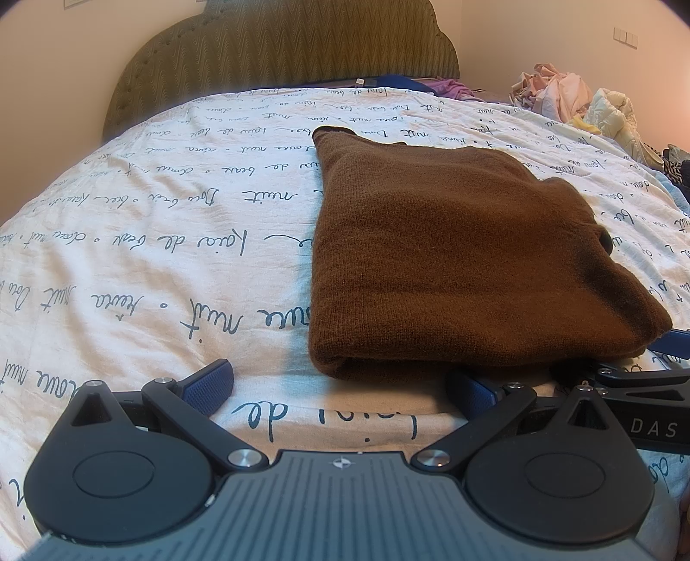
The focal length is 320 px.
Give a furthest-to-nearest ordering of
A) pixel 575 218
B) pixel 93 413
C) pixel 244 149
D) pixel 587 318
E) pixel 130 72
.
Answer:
pixel 130 72 → pixel 244 149 → pixel 575 218 → pixel 587 318 → pixel 93 413

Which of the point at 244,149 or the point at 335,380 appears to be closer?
the point at 335,380

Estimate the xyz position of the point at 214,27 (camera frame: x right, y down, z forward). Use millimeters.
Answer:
(-402, -842, 711)

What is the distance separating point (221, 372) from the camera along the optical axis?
0.402 feet

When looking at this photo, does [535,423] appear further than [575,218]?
No

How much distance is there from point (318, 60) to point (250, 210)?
119.5cm

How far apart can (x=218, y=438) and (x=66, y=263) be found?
22.2 centimetres

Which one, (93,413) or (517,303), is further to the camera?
(517,303)

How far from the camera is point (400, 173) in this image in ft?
0.672

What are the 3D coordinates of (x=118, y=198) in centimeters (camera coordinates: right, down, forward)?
(-21.9, -9.1, 25.2)

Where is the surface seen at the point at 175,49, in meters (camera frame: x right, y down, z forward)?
(-0.503, -0.733, 0.672)

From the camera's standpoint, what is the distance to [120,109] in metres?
0.662

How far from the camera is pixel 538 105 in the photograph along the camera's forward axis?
73.2cm

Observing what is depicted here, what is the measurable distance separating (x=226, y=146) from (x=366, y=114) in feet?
0.810

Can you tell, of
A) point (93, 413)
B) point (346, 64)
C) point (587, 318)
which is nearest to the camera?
point (93, 413)

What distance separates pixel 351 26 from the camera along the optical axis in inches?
41.39

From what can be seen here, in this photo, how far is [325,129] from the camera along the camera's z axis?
341mm

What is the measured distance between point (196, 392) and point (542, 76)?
4.373 ft

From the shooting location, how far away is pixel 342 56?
1124 millimetres

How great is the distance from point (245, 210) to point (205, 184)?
73 mm

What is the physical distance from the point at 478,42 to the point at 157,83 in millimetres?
2071

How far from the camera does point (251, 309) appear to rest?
16.5 cm

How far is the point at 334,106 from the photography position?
1.615ft
